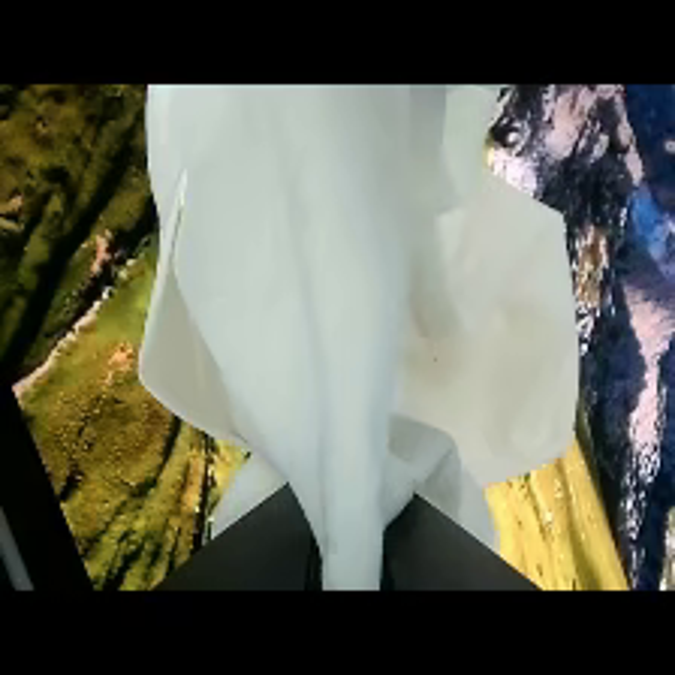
depth reading for point column 595, row 372:
59 centimeters
point column 522, row 164 distance from viewpoint:
61 centimeters
point column 604, row 134 z distance from camera:
63 centimeters
